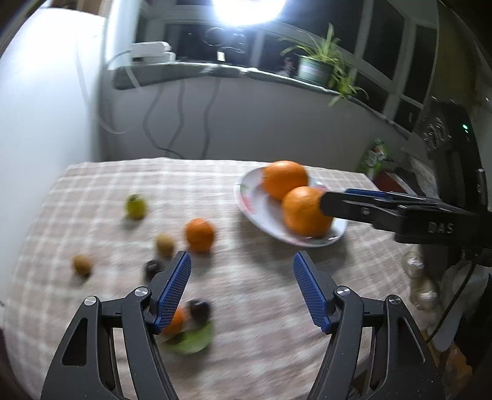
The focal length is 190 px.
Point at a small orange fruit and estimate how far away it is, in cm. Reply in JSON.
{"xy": [303, 215], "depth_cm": 22.4}
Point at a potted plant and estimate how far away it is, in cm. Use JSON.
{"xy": [322, 58], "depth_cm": 52.7}
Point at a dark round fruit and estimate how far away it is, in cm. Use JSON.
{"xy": [199, 309], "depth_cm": 14.9}
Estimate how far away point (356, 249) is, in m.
0.264
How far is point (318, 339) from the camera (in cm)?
15.4
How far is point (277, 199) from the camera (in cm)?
30.2
